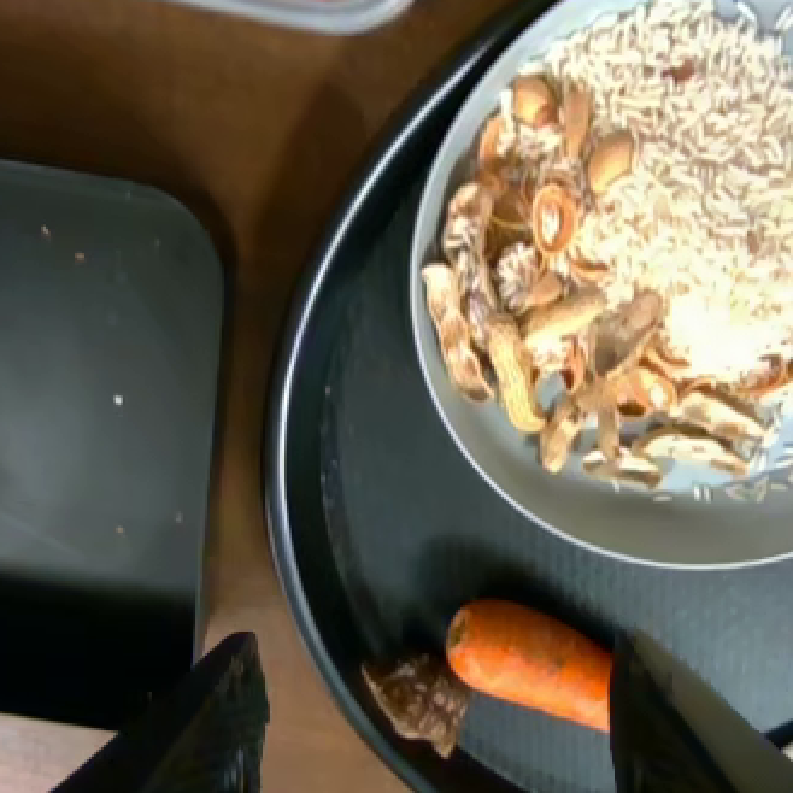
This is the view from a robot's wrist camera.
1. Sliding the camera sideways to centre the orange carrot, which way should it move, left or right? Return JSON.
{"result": "right"}
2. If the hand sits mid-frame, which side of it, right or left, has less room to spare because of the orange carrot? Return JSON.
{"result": "right"}
